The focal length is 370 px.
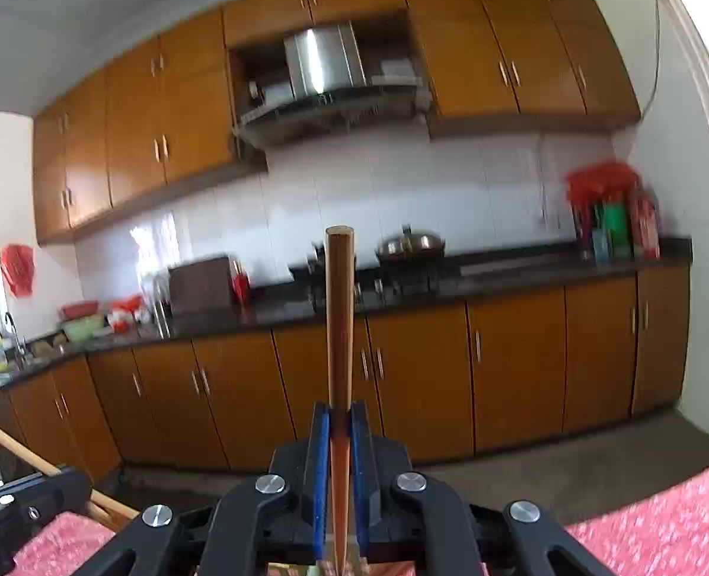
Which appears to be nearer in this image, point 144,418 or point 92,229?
point 144,418

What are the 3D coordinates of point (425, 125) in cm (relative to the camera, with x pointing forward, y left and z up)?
(181.6, -38.4, 87.8)

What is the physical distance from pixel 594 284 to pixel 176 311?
7.165 ft

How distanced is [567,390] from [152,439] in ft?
6.706

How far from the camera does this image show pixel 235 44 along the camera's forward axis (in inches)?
58.56

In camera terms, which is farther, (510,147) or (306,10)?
(510,147)

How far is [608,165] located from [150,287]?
275.0cm

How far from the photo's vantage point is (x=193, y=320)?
1.758 m

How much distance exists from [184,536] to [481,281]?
150.8cm

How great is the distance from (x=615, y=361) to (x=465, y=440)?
76.6 cm

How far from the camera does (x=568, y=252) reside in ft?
5.796

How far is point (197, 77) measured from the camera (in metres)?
1.530

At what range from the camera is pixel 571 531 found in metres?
0.321

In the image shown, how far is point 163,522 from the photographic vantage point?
5.7cm

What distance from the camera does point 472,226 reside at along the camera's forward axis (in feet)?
6.073

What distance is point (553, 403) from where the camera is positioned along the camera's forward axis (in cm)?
134.4

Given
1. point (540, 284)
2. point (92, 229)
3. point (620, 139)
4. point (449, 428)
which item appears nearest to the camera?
point (540, 284)

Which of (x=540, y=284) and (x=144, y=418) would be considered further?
(x=144, y=418)

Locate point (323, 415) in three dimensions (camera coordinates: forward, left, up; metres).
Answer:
(0.107, 0.009, -0.039)

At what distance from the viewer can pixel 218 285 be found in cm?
198.3

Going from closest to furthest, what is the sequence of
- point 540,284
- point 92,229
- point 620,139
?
point 540,284
point 620,139
point 92,229

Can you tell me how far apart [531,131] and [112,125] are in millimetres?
2325

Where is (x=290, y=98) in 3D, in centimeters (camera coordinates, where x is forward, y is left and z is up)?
(140.8, 26.3, 81.8)
